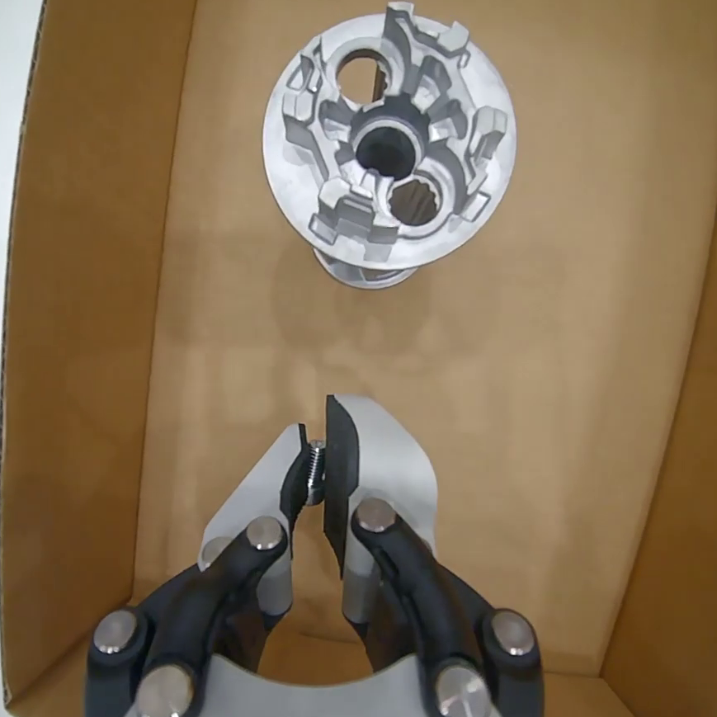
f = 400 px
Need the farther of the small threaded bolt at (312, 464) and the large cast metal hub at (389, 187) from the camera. The small threaded bolt is deeper.
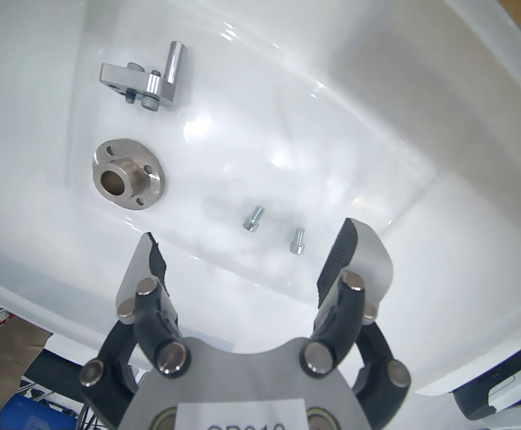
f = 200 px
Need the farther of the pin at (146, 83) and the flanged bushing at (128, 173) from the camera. The flanged bushing is deeper.
